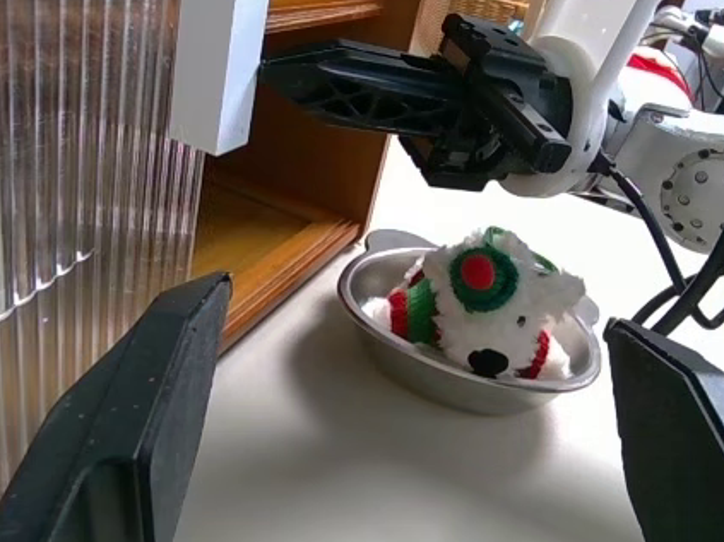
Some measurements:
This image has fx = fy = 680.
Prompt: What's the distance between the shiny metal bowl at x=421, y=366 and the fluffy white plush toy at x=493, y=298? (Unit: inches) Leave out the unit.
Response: 2.0

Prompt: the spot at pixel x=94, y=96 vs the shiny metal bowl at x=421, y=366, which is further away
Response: shiny metal bowl at x=421, y=366

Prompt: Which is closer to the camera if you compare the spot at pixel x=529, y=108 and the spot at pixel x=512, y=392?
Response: spot at pixel x=529, y=108

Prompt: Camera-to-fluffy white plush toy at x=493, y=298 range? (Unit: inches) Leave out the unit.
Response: 12.6

